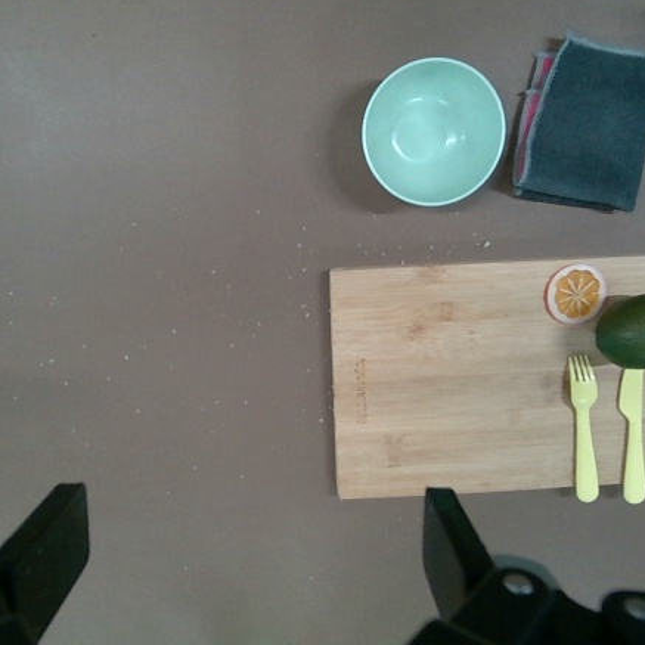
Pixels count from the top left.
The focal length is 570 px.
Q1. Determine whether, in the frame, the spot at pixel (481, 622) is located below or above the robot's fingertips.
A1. Below

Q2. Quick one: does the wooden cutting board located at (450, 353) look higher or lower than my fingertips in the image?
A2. Higher

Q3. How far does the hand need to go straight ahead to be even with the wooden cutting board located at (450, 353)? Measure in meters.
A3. Approx. 0.386 m

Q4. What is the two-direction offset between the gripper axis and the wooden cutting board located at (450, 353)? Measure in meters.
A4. 0.162 m to the right; 0.044 m down

